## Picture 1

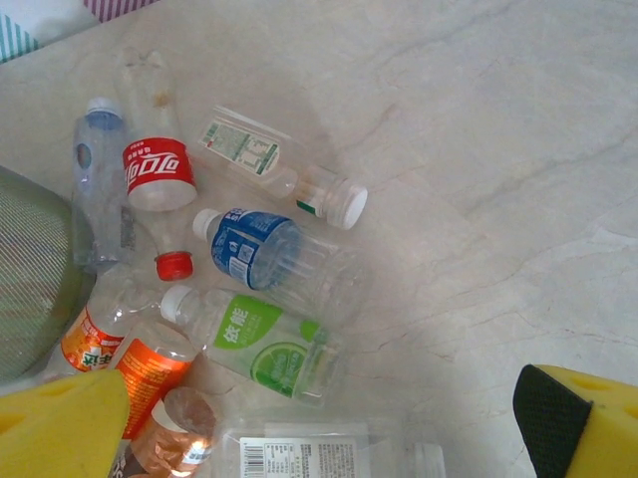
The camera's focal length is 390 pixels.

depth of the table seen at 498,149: 341 mm.
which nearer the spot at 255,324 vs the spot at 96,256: The spot at 255,324.
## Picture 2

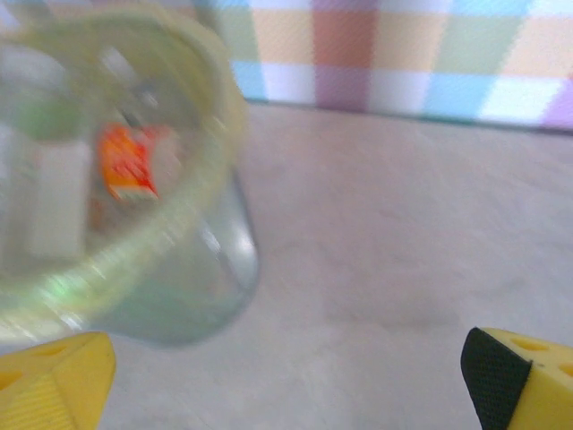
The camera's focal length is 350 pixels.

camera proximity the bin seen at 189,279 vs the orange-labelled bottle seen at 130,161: The orange-labelled bottle.
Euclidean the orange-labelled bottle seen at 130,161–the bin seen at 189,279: 118 mm.
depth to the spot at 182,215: 215 mm.
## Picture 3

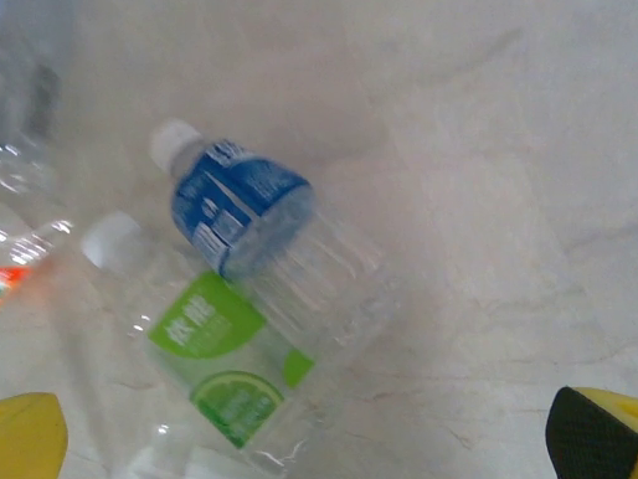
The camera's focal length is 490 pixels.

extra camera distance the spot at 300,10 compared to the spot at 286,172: 52 mm.
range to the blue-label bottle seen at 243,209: 229 mm.
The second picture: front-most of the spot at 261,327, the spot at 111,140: The spot at 111,140.
